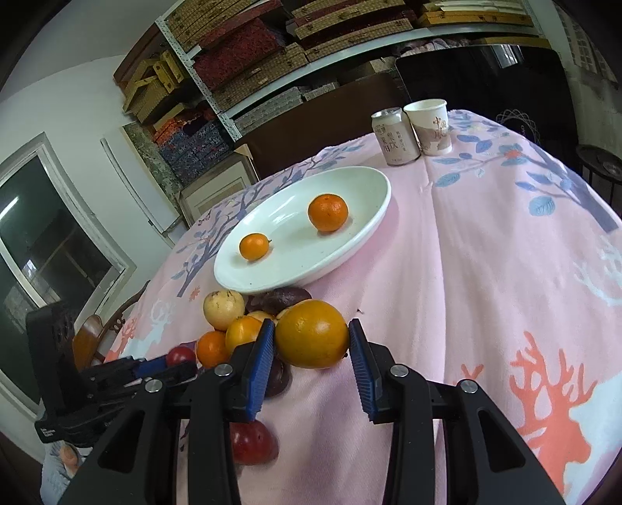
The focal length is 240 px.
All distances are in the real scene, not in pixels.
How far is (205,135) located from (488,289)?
1573mm

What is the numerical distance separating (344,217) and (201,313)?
23.3cm

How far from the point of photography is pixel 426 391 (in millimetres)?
61

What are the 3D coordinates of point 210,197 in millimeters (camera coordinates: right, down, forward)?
(-631, -417, 1340)

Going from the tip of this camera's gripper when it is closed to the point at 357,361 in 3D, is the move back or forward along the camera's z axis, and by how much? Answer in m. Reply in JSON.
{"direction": "back", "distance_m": 0.035}

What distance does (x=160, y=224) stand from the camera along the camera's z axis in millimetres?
1339

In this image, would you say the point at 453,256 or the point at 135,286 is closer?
the point at 453,256

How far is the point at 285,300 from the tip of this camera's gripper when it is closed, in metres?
0.076

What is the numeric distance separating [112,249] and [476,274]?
1.616 meters

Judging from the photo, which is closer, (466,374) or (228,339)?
(466,374)

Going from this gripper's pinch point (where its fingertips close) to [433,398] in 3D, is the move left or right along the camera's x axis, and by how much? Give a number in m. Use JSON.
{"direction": "right", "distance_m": 0.039}

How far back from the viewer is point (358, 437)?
120mm

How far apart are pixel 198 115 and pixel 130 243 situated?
0.997 m

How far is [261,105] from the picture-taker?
1.042m

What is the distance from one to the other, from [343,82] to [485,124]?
0.971 m

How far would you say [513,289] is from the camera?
0.127 meters

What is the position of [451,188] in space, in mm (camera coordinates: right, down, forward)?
(166, -92, 241)

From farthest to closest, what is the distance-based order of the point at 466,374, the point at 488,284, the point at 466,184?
the point at 466,184 → the point at 488,284 → the point at 466,374

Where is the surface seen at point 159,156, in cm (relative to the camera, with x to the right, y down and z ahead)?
(-109.1, -77.4, 132.5)

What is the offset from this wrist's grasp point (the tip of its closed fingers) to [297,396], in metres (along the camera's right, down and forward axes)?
(-0.013, 0.065, 0.035)

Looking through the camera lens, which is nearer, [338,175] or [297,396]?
[297,396]

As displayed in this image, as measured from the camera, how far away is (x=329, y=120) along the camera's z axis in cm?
99.6

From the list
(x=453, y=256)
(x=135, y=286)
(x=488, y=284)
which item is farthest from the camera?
(x=135, y=286)

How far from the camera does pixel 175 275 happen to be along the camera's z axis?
1.555ft

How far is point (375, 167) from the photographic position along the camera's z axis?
0.390 m

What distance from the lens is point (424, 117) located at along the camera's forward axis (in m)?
0.276

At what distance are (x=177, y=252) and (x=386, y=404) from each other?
648 millimetres
